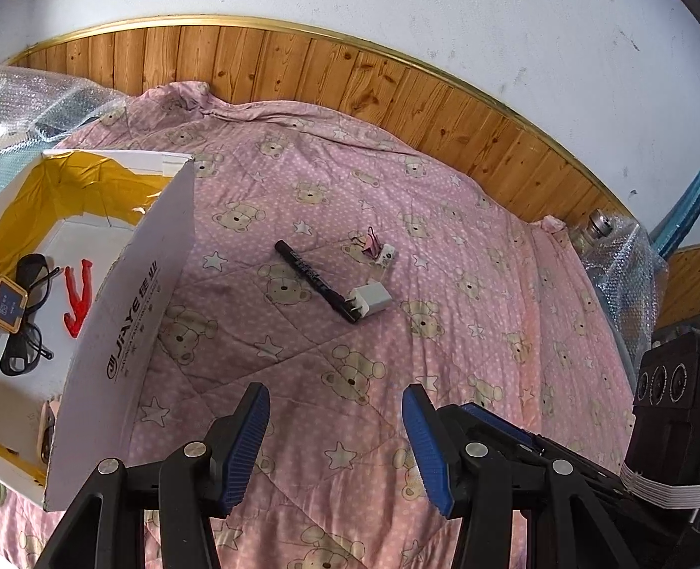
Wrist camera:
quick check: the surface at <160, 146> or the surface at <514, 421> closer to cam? The surface at <514, 421>
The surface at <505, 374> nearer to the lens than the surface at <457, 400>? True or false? False
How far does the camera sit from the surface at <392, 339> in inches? 13.6 in
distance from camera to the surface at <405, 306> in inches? 15.2 in
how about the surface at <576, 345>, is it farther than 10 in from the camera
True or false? True
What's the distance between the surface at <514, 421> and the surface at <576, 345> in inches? 10.9 in
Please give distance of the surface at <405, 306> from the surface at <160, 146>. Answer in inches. 18.7 in
